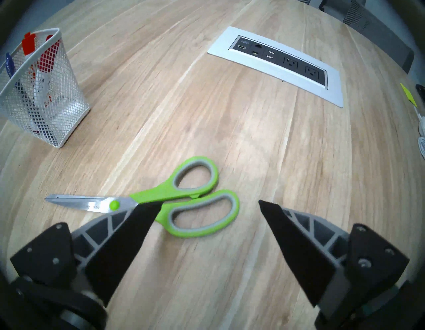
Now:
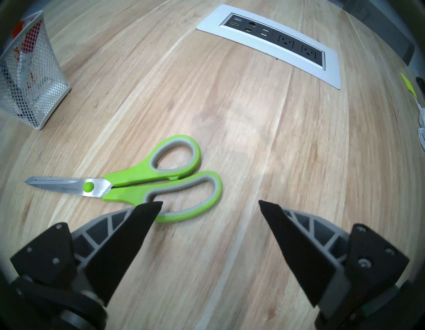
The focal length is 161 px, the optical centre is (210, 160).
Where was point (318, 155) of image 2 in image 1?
[324, 172]
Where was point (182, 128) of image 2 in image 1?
[200, 150]
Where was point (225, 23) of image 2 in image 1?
[233, 47]
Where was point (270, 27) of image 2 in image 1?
[275, 48]
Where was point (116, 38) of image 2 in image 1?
[132, 60]
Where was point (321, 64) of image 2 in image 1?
[324, 83]
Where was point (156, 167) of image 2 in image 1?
[178, 186]
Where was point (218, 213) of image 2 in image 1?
[235, 229]
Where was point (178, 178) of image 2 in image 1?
[198, 196]
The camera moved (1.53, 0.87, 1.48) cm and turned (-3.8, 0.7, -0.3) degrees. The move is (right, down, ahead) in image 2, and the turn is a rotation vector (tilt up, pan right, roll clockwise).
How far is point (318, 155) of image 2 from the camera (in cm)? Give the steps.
Match in image 1: (324, 172)
Lens distortion: too large to triangulate
Estimated depth ≈ 17.4 cm
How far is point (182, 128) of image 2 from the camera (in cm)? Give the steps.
Match in image 1: (200, 150)
Lens distortion: small
Corrected for the turn = (200, 150) rotated by (3.8, -0.7, 0.3) degrees = (198, 139)
Disparity in x = 198 − 182 = 16 px
Pixels from centre = 198 − 210 = -12 px
Depth = (focal length × move right − pixels from centre × move ahead) / disparity = (161 × 1.53 − (-12) × 1.48) / 16 = (246.33 − (-17.76)) / 16 = 264.09 / 16 = 16.5 cm
